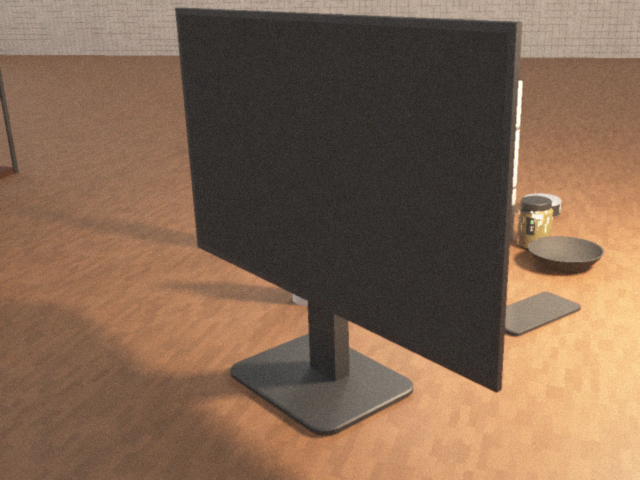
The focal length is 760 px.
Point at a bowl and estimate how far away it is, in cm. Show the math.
Pixel: (565, 252)
Edges: (532, 254), (603, 254)
Apparent span = 603 − 532 = 71 px
Actual span ≈ 12.4 cm
Depth = focal length × actual span ÷ apparent span = 760 × 12.4 ÷ 71 = 132.7 cm
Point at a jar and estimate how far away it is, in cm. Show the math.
Pixel: (534, 219)
Edges: (534, 239), (536, 196)
Apparent span = √((536 − 534)² + (239 − 196)²) = 43 px
Actual span ≈ 8.6 cm
Depth = focal length × actual span ÷ apparent span = 760 × 8.6 ÷ 43 = 152.0 cm
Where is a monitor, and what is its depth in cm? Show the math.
Pixel: (357, 190)
Edges: (331, 434), (348, 14)
Apparent span = √((348 − 331)² + (434 − 14)²) = 420 px
Actual span ≈ 48.8 cm
Depth = focal length × actual span ÷ apparent span = 760 × 48.8 ÷ 420 = 88.3 cm
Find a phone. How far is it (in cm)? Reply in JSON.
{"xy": [537, 312], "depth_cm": 119.7}
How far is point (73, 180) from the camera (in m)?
2.08
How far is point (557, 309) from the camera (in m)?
1.21
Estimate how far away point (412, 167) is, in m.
0.79
